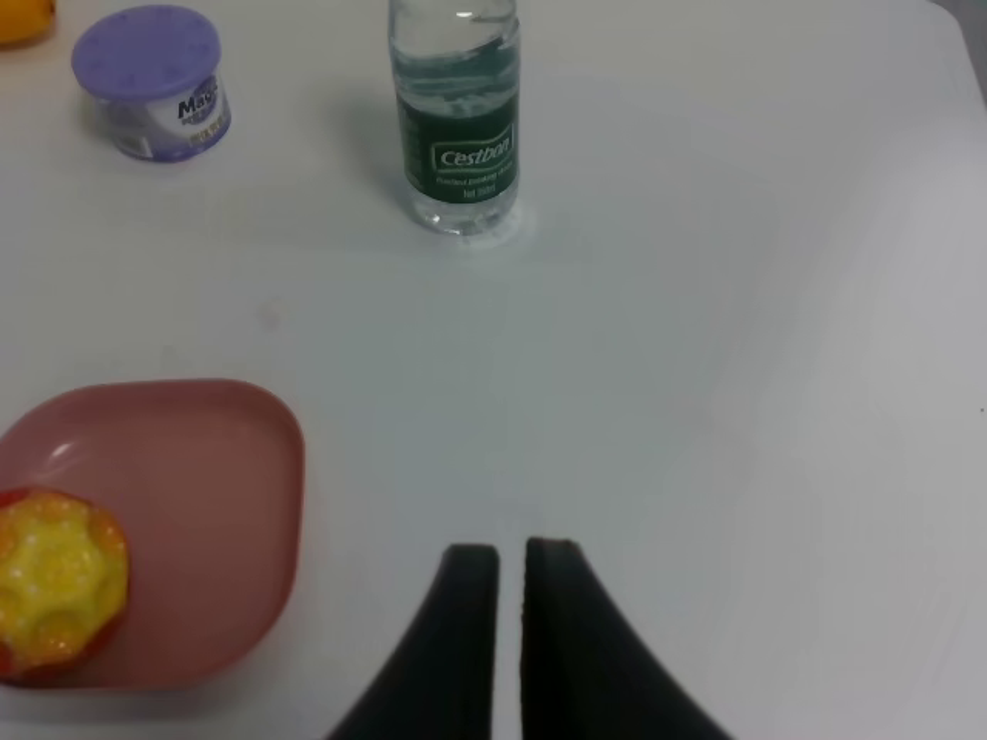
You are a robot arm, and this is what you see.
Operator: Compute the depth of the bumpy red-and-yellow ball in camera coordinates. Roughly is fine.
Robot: 12 in
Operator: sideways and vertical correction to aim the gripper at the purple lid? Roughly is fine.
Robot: 6 in left, 1 in up
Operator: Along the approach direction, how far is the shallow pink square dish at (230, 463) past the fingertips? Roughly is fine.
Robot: 10 in
